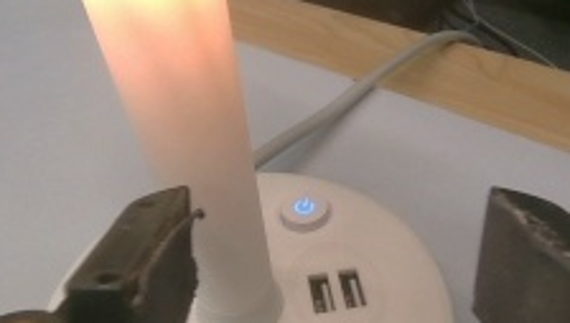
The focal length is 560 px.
### Nearer to camera: the glowing stem seen at 176,87, or point 416,194?
the glowing stem seen at 176,87

### For point 197,219 and point 159,225, which is farther from the camera?
point 197,219

### What's the depth to point 153,156 in millimetres?
106 millimeters

### What's the distance from my viewpoint to the blue-lit power button seen at 306,209 in millimetres?
175 millimeters

